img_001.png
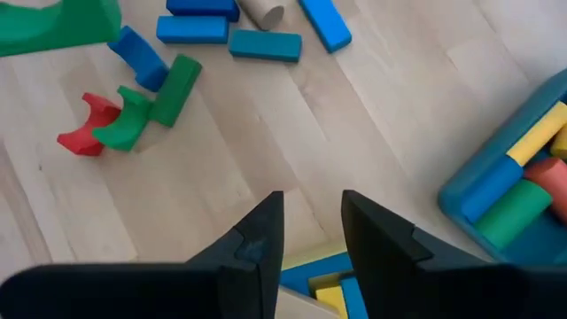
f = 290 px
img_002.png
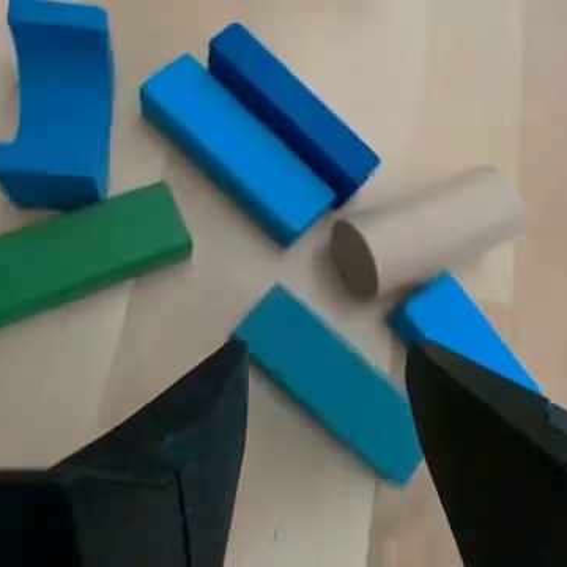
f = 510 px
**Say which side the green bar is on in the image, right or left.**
left

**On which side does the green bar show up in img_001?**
right

